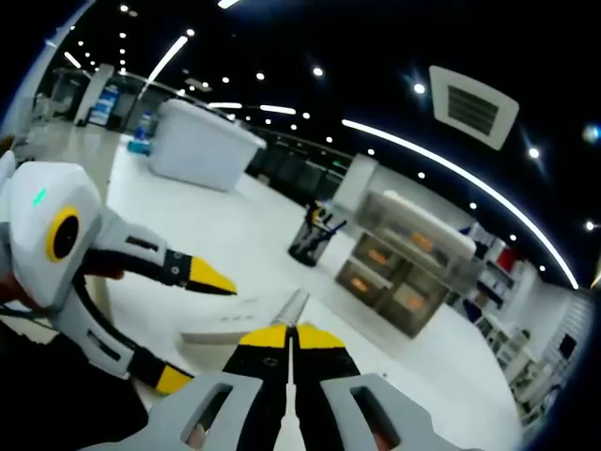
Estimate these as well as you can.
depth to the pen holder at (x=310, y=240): 0.45 metres.
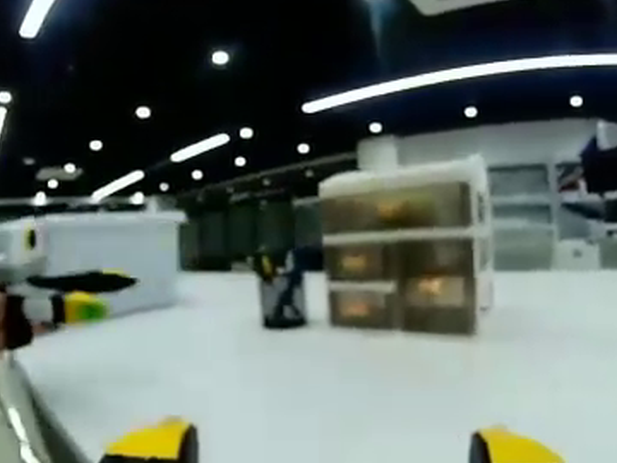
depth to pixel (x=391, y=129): 5.53 metres.
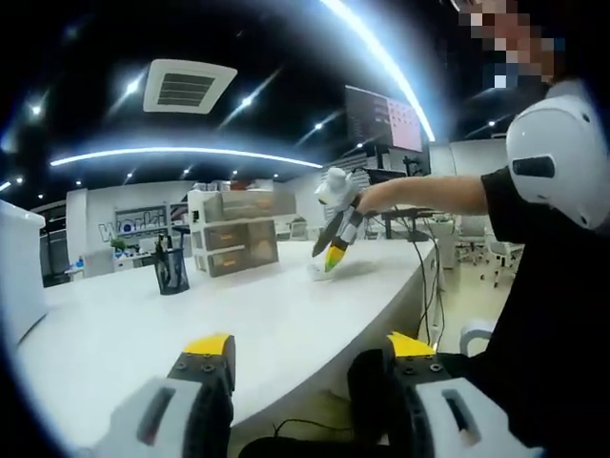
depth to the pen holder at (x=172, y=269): 0.37 metres.
